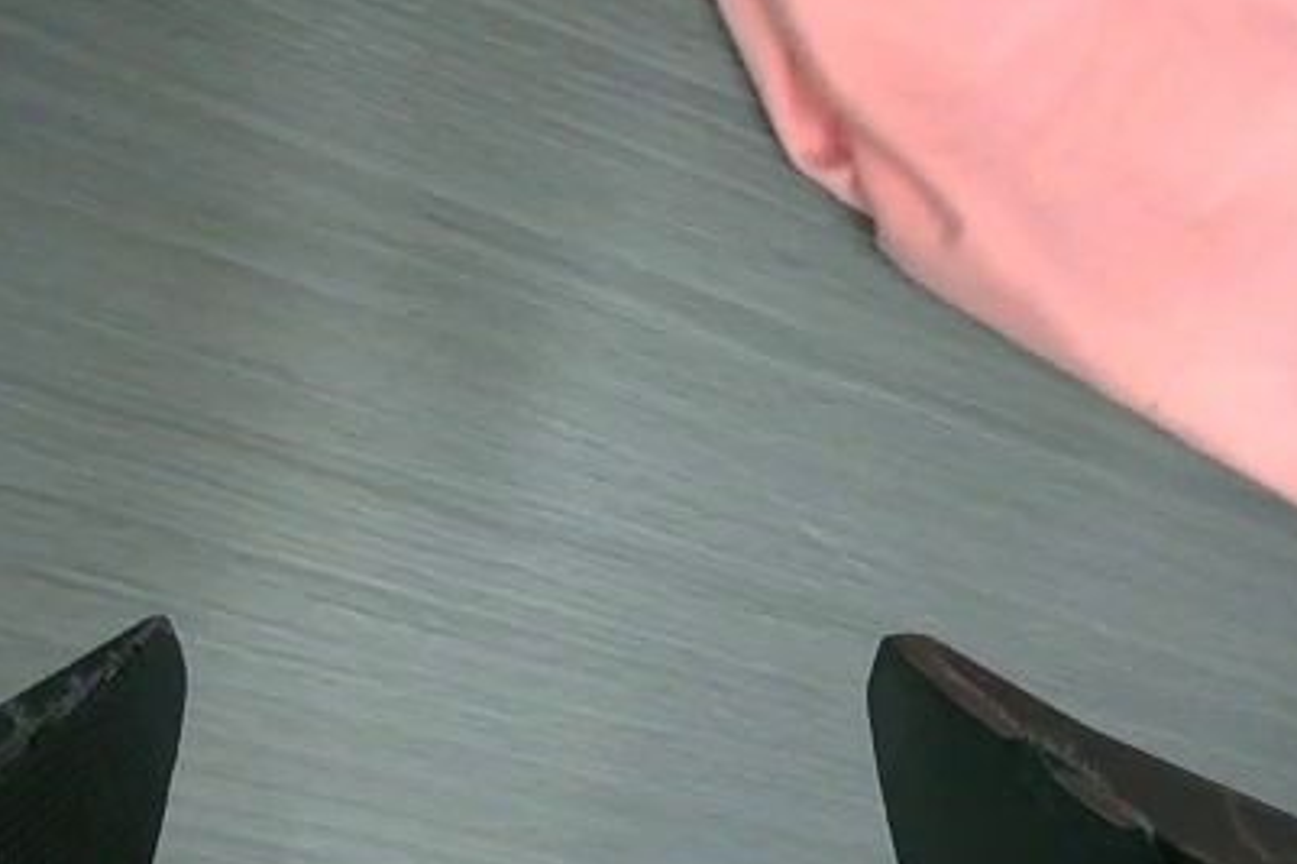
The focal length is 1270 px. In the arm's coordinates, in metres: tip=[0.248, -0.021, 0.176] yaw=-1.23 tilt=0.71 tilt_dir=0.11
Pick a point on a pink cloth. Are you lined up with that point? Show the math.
Pink cloth: at (1178, 24)
Going straight down, the gripper lands at: (410, 443)
Error right in the picture ≈ 0.188 m
Error up in the picture ≈ 0.101 m
Picture right, in the arm's axes = (cos(yaw), sin(yaw)) = (cos(-1.23), sin(-1.23)) = (0.334, -0.942)
Picture up, in the arm's axes = (-sin(yaw), cos(yaw)) = (0.942, 0.334)
Move = error right × picture right + error up × picture up = 0.188 × (0.334, -0.942) + 0.101 × (0.942, 0.334) = (0.158, -0.143) m
Goal = tip + move = (0.248, -0.021) + (0.158, -0.143) = (0.406, -0.164) m
Length of the move = √(0.158² + (-0.143)²) = 0.213 m
Lined up (within 0.02 m)? 0.213 ≥ 0.02, so no
